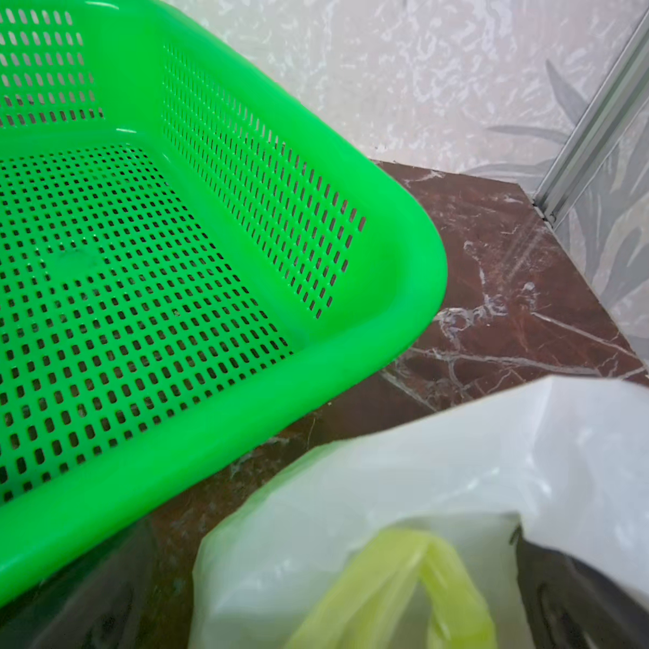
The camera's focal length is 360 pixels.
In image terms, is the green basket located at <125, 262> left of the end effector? Yes.
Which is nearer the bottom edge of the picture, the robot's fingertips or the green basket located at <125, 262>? The robot's fingertips are nearer the bottom of the picture than the green basket located at <125, 262>.
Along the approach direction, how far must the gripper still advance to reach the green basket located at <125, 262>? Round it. Looks like 0.17 meters.
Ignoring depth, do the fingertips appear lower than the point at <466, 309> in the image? Yes.
